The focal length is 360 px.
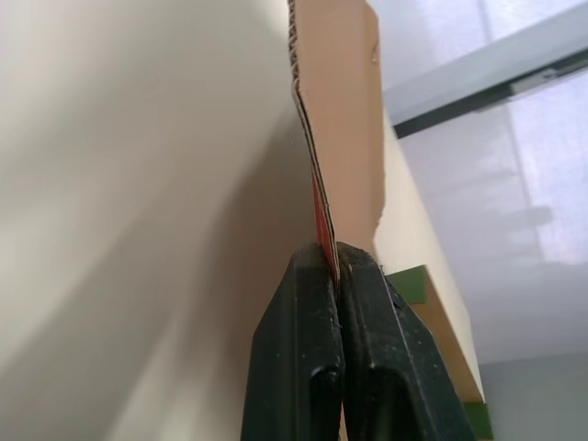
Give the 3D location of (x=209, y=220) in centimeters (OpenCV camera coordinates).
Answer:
(-3.9, 0.0, 16.5)

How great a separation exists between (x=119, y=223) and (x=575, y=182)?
0.955 m

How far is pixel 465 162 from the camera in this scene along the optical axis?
32.51 inches

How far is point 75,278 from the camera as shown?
0.346ft

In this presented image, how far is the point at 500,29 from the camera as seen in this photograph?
681mm

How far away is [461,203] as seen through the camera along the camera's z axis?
868 mm

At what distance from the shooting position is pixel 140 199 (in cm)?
13.5

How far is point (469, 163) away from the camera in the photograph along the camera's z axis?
2.708 feet

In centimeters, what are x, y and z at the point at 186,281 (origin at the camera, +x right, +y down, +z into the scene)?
(-4.3, 2.4, 14.2)

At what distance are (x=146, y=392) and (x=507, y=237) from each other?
95.4cm

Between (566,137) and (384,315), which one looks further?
(566,137)

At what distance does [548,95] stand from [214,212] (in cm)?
81.4

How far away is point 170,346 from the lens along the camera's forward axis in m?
0.126

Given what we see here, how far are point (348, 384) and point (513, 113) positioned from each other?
867 mm

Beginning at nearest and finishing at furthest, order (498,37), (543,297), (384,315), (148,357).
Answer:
(384,315), (148,357), (498,37), (543,297)

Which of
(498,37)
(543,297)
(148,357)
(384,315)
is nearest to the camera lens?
(384,315)

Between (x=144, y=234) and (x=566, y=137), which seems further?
(x=566, y=137)

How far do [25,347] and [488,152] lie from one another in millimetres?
893

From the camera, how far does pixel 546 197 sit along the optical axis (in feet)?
2.695

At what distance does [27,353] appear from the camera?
3.54 inches

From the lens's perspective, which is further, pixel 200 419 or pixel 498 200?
pixel 498 200

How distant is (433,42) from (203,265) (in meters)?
0.752

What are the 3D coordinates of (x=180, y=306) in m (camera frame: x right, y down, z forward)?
(-0.043, 0.032, 0.136)
